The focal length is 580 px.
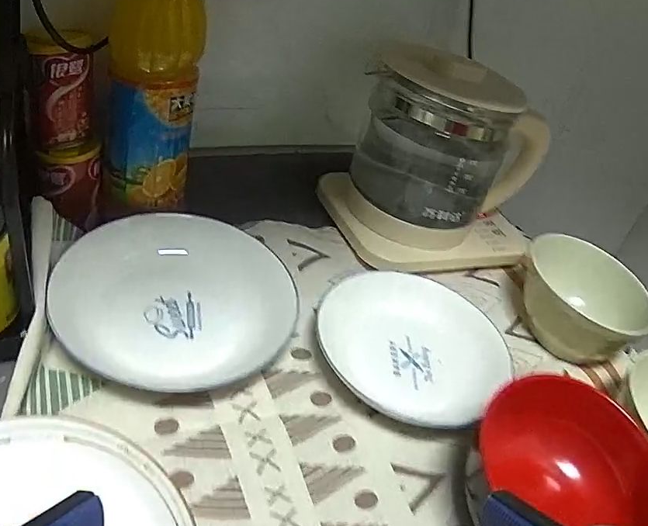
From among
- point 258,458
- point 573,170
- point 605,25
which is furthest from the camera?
point 573,170

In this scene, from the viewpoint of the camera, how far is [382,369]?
1.463 ft

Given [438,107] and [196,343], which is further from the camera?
[438,107]

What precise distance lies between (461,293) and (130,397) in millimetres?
331

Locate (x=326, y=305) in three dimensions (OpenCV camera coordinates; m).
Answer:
(0.002, 0.033, 0.457)

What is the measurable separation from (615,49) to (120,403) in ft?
2.608

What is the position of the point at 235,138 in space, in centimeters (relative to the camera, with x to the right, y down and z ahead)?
(-9.1, -13.2, 59.6)

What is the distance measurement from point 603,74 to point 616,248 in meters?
0.479

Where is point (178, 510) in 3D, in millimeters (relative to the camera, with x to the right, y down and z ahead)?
(-80, 134, 289)

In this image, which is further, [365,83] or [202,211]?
[365,83]

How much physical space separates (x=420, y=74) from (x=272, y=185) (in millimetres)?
203

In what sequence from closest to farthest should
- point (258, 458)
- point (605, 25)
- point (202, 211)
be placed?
point (258, 458) < point (202, 211) < point (605, 25)

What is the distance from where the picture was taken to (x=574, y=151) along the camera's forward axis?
849mm

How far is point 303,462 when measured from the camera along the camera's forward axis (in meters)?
0.362

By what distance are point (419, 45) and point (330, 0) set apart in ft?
0.406

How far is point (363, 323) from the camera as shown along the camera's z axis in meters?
0.479

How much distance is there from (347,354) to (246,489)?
14.4 cm

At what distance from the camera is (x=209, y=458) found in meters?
0.347

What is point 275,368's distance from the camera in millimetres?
426

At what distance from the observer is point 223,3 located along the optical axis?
49.5 cm

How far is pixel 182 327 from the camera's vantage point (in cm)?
43.5

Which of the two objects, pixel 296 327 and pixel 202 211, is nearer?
pixel 296 327

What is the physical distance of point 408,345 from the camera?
47.5 centimetres
